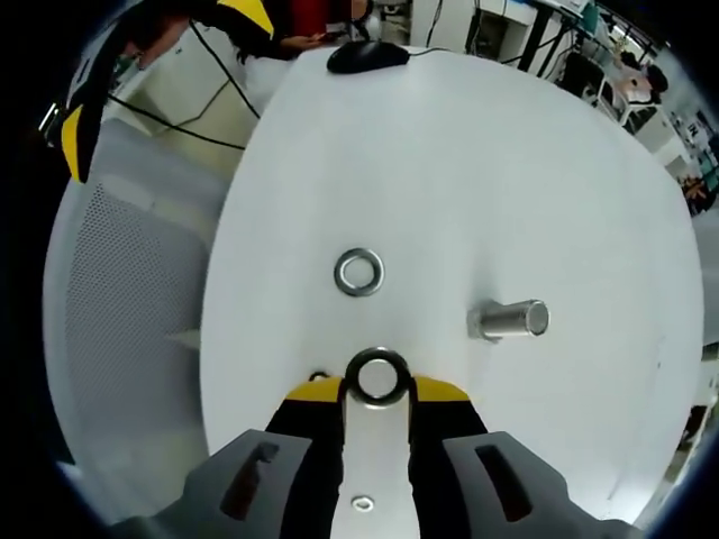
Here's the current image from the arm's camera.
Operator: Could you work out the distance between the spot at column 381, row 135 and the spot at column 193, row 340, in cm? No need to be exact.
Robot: 26 cm
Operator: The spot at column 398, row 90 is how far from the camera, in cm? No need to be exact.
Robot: 21 cm
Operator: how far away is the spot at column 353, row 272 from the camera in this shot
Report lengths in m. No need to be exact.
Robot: 0.17 m
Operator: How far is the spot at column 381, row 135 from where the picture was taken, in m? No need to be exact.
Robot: 0.19 m
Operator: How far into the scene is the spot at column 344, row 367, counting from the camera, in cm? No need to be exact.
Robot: 15 cm
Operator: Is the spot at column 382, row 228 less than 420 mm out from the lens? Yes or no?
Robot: Yes
